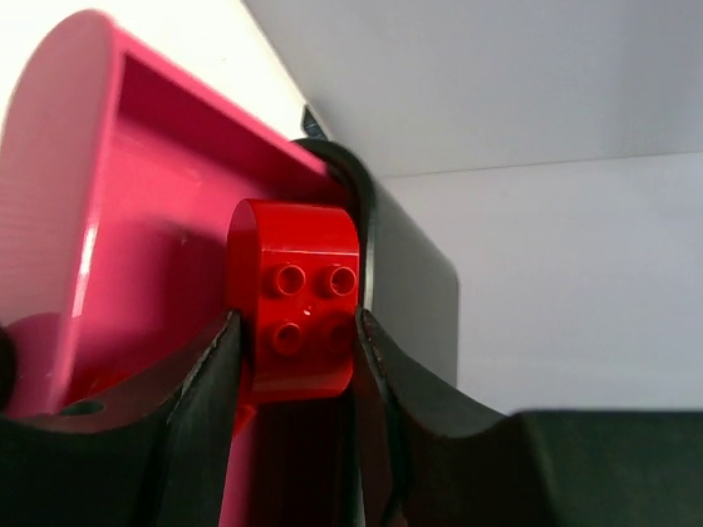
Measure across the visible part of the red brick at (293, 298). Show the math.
Real span ≈ 5.6 cm
Endpoints: (293, 203), (293, 398)
Span in the image = 398 - 203 = 195 px
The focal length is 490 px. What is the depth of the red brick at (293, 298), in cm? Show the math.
Depth = focal length × real span / span in the image = 490 × 5.6 / 195 = 14.1 cm
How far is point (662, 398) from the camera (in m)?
0.471
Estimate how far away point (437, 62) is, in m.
0.475
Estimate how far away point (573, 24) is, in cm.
41.1
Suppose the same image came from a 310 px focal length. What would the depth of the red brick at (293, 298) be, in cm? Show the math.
Depth = focal length × real span / span in the image = 310 × 5.6 / 195 = 8.9 cm
